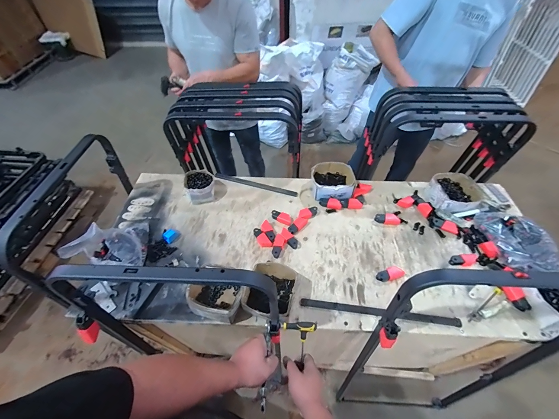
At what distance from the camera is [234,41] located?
1.173 metres

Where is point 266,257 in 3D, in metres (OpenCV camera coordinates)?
(-0.045, 0.167, 0.893)

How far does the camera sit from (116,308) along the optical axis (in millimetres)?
801

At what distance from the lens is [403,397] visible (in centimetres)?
128.3

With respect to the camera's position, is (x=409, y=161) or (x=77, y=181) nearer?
(x=409, y=161)

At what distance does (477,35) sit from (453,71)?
0.470 feet

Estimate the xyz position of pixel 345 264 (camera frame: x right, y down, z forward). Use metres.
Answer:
(0.224, 0.187, 0.877)

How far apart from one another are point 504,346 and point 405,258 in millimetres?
446

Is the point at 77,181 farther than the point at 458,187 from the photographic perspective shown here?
Yes

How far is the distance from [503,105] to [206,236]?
47.96 inches

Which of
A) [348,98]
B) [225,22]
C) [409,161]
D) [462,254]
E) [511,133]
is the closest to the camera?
[462,254]

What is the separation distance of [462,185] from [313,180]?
0.613m

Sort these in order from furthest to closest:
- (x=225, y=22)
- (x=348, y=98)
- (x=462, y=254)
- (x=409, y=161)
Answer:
(x=348, y=98)
(x=409, y=161)
(x=225, y=22)
(x=462, y=254)

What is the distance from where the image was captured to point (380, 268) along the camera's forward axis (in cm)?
86.3

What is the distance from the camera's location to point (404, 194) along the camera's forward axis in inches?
42.84

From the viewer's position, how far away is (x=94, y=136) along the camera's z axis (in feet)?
2.838

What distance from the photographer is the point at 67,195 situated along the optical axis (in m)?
2.029

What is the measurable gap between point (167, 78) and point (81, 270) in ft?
3.250

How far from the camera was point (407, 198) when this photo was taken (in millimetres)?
1055

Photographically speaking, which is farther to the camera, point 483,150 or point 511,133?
point 483,150

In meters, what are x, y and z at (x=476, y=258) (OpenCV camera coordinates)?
(0.678, 0.168, 0.883)

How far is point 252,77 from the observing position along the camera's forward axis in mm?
1293

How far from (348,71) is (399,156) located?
1295mm
